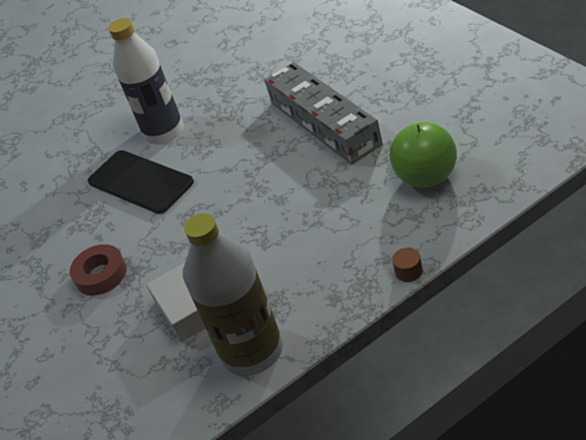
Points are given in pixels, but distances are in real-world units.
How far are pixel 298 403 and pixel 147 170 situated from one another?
3.205 ft

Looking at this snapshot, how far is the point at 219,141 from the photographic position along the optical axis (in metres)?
1.279

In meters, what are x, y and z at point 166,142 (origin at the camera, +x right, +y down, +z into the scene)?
(-0.171, -0.104, 1.302)

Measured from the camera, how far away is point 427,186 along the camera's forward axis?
1110mm

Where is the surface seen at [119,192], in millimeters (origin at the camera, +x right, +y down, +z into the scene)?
(-222, -36, 1239)

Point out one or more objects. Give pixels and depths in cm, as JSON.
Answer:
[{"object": "cap", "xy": [407, 264], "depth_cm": 102.4}, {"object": "bottle", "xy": [230, 299], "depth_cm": 91.5}]

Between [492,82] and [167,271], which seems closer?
[167,271]

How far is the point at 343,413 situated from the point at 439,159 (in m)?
1.080

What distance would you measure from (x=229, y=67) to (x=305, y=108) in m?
0.220

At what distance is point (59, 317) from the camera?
1.117 metres

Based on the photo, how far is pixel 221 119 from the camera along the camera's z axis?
1.312m

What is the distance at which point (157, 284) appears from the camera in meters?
1.072

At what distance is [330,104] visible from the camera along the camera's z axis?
1.212 meters

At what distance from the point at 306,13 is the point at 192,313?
597 mm

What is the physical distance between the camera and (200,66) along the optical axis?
1.412m

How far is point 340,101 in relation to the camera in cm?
121.3

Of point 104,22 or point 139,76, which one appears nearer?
point 139,76

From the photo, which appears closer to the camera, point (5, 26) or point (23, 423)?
point (23, 423)
